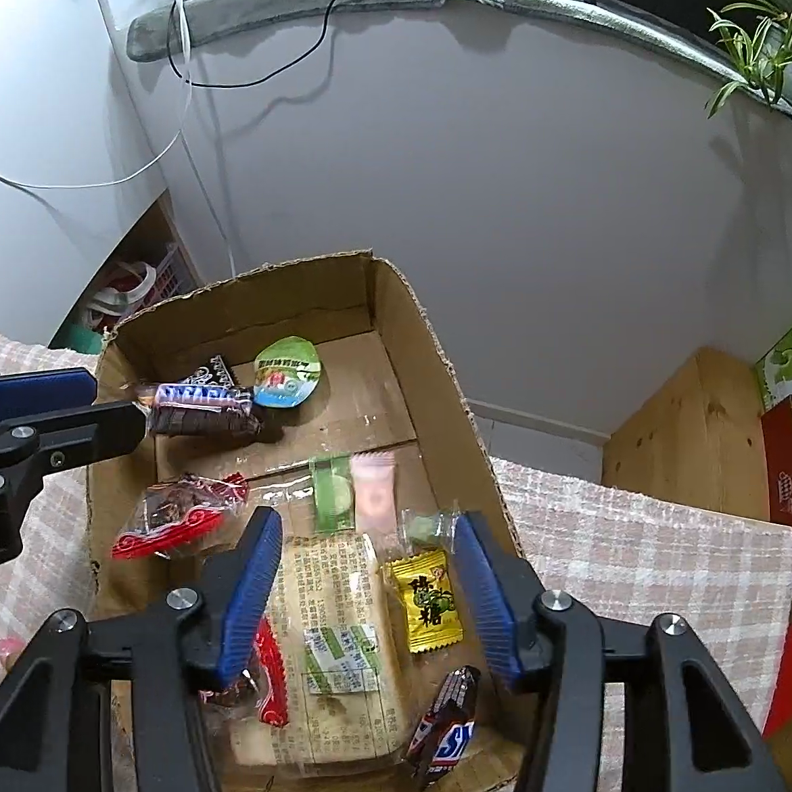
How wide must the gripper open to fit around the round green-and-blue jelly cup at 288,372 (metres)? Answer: about 0.038 m
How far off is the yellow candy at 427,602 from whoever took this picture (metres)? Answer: about 0.176 m
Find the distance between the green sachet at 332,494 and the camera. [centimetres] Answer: about 21.2 cm
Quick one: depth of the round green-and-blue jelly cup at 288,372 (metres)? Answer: about 0.225 m
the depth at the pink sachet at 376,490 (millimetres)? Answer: about 212 mm
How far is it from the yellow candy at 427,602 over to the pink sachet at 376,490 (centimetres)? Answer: about 6.3 cm
